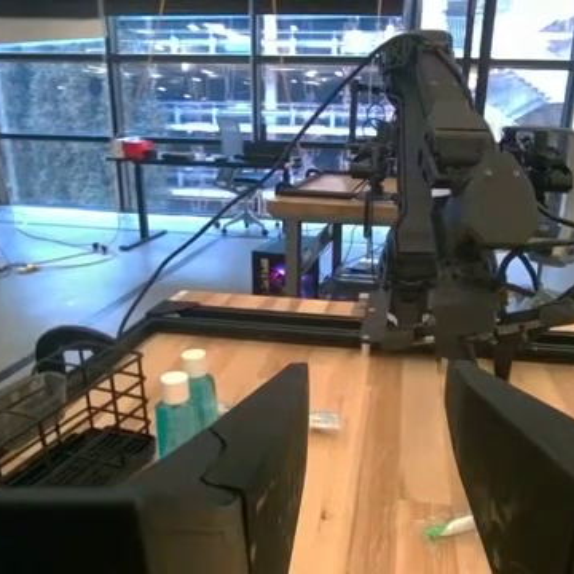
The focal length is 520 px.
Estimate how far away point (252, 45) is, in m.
4.507
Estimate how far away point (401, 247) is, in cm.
65.7
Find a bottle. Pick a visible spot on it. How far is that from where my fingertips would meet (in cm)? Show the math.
Where the fingertips would meet: at (384, 382), depth ≈ 11.0 cm
Bottle: at (179, 428), depth ≈ 44.0 cm
Forward = object depth - fingertip depth = 44.0 - 11.0 = 33.0 cm
Right of the fingertips ≈ -14.5 cm
Down from the fingertips ≈ 9.7 cm
Straight-line distance = √(forward² + right² + down²) = √(33.0² + (-14.5)² + 9.7²) = 37.3 cm
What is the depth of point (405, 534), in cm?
39.1
